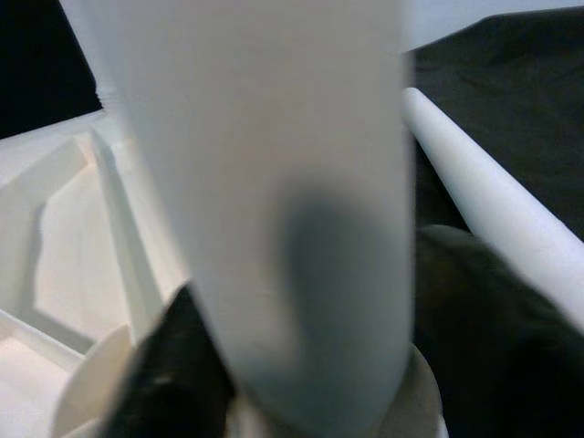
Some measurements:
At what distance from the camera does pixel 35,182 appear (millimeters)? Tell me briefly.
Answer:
The distance between the lens and pixel 35,182 is 293 millimeters.
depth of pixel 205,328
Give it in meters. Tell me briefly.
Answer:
Along the camera's viewing axis, pixel 205,328 is 0.061 meters out.
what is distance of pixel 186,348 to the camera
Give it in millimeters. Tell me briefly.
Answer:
From the lens, pixel 186,348 is about 58 millimeters away.
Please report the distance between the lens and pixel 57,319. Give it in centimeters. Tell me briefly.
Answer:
Along the camera's viewing axis, pixel 57,319 is 16.7 centimeters out.
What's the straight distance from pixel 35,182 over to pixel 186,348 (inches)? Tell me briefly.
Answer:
Going straight from pixel 35,182 to pixel 186,348 covers 12.0 inches.
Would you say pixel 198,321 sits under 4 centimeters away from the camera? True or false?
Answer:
False.
